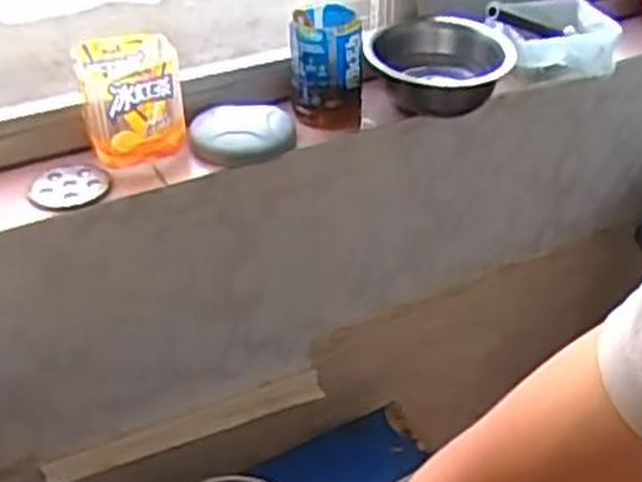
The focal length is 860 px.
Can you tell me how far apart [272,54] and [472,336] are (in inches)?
21.32

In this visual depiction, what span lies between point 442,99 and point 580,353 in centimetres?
68.5

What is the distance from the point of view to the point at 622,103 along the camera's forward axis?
4.080 feet

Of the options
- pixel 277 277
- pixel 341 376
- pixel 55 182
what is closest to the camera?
pixel 55 182

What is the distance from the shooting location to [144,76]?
92.9 centimetres

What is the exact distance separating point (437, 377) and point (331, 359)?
0.686 feet

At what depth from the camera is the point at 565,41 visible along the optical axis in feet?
3.68

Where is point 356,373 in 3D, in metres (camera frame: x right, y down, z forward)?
(0.052, 0.191, 1.260)

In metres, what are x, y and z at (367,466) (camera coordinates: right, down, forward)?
(0.062, 0.293, 1.143)

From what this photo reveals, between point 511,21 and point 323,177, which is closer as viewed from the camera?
point 323,177

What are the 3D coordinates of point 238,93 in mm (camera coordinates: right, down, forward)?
(-99, -180, 1064)

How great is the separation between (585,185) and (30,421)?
82.7 centimetres

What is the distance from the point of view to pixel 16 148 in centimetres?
99.7

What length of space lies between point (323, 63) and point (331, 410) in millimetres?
514

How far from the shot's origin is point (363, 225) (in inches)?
44.11

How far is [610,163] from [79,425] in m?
0.83

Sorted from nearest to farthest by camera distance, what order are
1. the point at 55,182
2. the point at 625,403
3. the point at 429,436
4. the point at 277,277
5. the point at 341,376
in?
the point at 625,403 < the point at 55,182 < the point at 277,277 < the point at 341,376 < the point at 429,436

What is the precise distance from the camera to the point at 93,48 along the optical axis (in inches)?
38.74

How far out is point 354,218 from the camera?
1107 mm

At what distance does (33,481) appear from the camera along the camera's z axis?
3.527 ft

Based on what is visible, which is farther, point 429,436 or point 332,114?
point 429,436

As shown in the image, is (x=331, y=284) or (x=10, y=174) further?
(x=331, y=284)

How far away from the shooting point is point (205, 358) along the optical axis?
1124 millimetres
